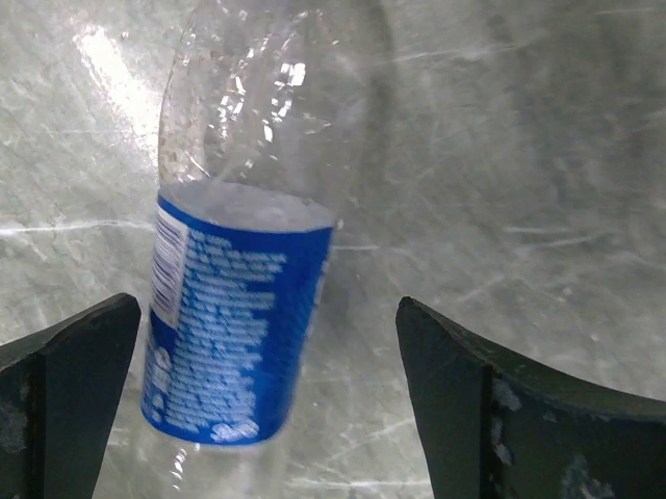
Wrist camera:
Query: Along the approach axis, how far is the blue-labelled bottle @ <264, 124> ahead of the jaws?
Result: 5.9 cm
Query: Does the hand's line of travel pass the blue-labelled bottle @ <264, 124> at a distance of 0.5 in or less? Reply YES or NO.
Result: NO
